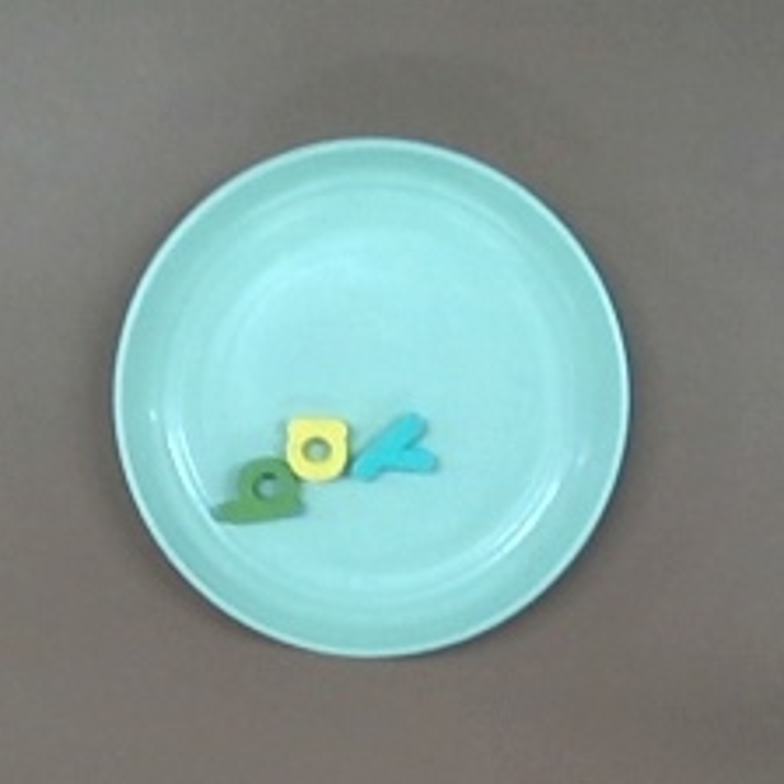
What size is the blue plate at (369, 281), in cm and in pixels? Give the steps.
Physical size: about 19.8 cm
Edge pixels: (372, 141), (372, 656)
Size in pixels = 656 - 141 = 515 px
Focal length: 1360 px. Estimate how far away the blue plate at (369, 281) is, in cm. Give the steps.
Depth = focal length * physical size / size in pixels = 1360 * 19.8 / 515 = 52.3 cm
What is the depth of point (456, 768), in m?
0.57
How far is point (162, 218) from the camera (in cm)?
53.5
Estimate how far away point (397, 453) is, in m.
0.54
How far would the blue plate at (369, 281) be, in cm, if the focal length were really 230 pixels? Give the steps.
Depth = focal length * physical size / size in pixels = 230 * 19.8 / 515 = 8.8 cm
